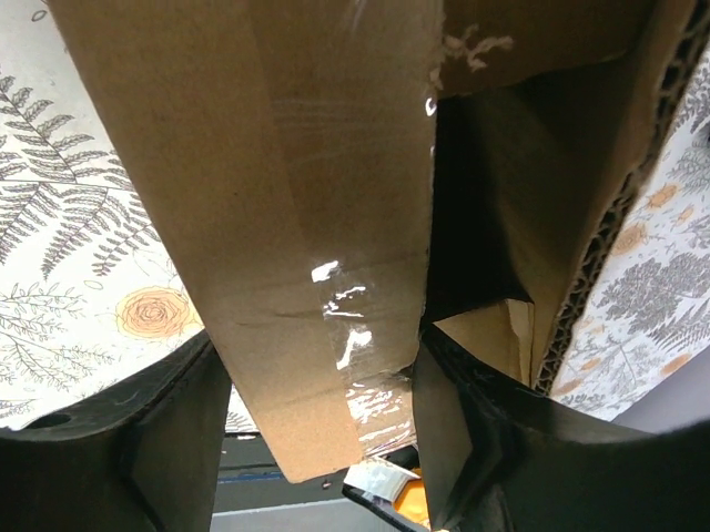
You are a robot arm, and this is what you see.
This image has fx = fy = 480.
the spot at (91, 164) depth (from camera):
18.4 cm
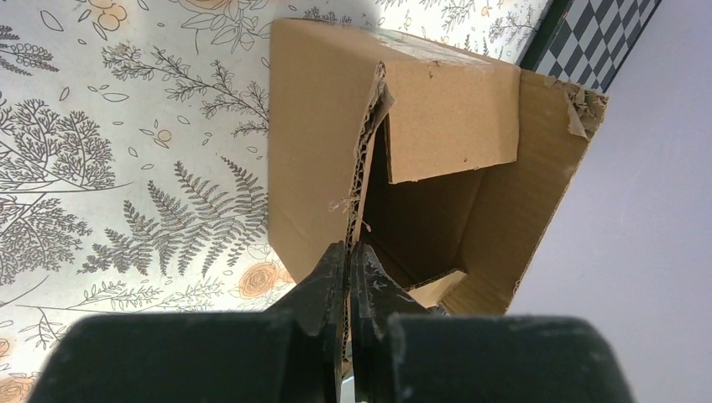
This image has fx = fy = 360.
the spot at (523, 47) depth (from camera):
42.4 cm
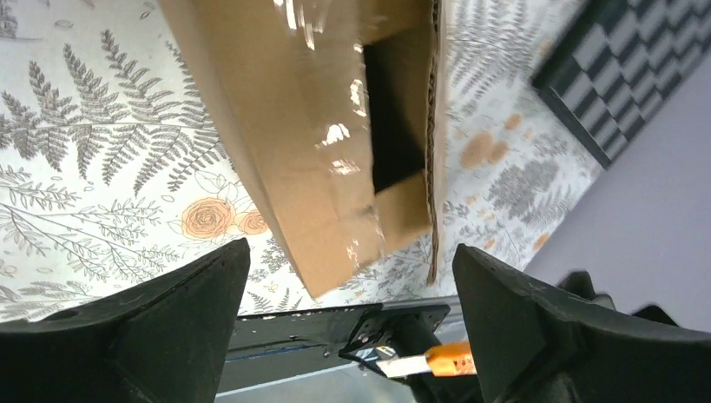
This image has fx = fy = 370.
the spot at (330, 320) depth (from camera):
46.1 cm
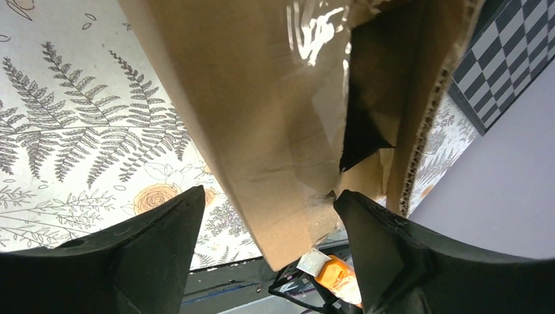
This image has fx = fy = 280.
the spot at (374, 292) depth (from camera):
10.1 cm
